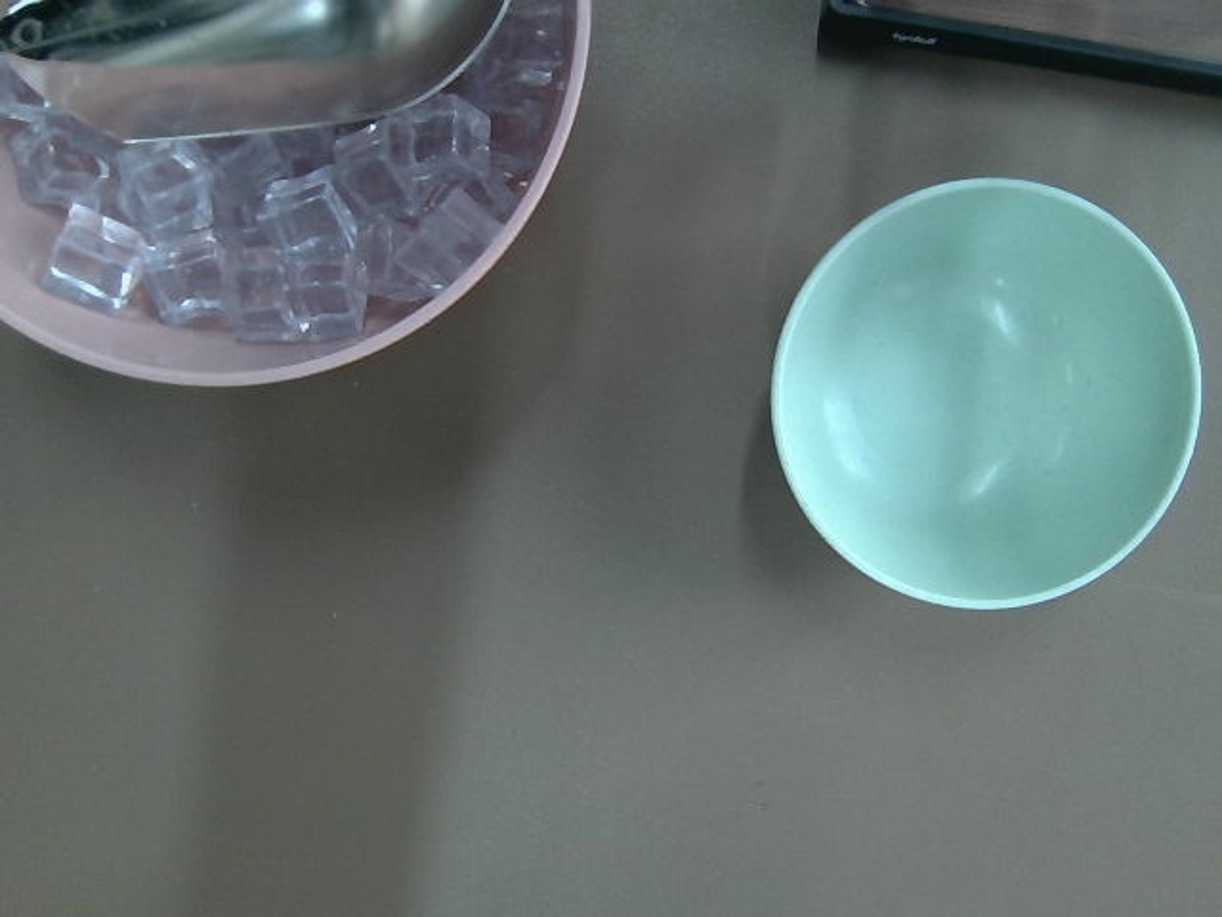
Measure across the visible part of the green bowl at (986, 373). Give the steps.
Physical span ≈ 13.5 cm
Opposite edges: (986, 180), (986, 608)
Apparent span = 608 − 180 = 428 px
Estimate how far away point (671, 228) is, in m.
0.33
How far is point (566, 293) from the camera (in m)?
0.33
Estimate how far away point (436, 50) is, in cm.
23.4
